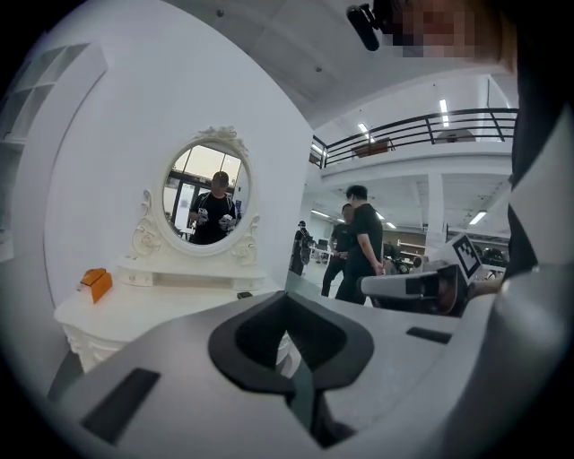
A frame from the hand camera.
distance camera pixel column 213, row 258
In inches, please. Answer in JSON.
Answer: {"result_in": 26.7}
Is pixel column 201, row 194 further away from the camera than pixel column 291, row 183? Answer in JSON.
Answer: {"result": false}
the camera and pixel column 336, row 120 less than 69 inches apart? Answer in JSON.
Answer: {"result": false}
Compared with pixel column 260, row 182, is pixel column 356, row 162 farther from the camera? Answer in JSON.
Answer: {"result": true}
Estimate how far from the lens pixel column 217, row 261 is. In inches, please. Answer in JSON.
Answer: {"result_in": 27.2}
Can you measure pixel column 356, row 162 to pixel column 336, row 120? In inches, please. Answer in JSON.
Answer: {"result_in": 102.8}
